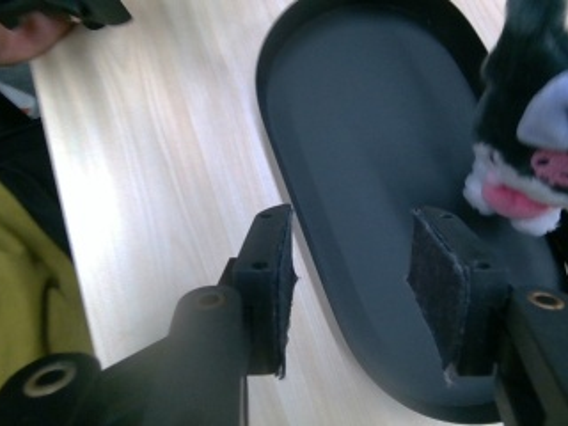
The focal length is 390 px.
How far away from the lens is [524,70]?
5.79 inches

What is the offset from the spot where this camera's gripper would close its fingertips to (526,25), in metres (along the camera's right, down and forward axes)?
(0.073, -0.078, 0.027)

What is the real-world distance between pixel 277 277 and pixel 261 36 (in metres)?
0.269

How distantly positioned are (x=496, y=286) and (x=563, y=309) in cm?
1.1

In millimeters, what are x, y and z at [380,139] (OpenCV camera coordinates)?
(69, -52, 269)

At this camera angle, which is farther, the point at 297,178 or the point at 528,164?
the point at 297,178

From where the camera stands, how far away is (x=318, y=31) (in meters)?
0.291

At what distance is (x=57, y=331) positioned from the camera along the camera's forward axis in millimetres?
332

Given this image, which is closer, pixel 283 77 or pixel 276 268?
pixel 276 268

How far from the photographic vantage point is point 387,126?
0.270 m

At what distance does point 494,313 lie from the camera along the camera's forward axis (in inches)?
2.67

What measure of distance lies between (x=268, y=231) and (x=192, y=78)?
24.3 cm

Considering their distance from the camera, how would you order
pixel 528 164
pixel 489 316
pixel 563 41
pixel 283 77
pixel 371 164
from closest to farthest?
1. pixel 489 316
2. pixel 563 41
3. pixel 528 164
4. pixel 371 164
5. pixel 283 77

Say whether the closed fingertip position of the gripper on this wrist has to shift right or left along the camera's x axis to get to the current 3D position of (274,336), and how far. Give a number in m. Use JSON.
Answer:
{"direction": "left", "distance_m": 0.021}

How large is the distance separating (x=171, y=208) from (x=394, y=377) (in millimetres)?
188

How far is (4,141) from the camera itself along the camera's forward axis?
1.559ft

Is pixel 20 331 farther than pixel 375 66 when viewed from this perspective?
Yes

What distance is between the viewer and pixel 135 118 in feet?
0.977

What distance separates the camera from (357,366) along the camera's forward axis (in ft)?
0.789

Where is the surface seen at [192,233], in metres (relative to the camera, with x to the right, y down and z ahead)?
(-0.063, 0.014, 0.275)

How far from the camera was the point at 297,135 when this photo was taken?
0.910 feet

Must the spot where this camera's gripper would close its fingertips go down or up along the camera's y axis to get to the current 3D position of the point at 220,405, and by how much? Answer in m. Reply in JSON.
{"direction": "down", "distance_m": 0.017}

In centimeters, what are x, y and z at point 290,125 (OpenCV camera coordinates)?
(0.5, -6.3, 27.9)

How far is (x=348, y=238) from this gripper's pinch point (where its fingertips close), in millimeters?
150

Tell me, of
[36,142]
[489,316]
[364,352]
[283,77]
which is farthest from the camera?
[36,142]

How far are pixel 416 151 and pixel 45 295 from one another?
12.52 inches

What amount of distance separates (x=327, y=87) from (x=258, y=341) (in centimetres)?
24.0
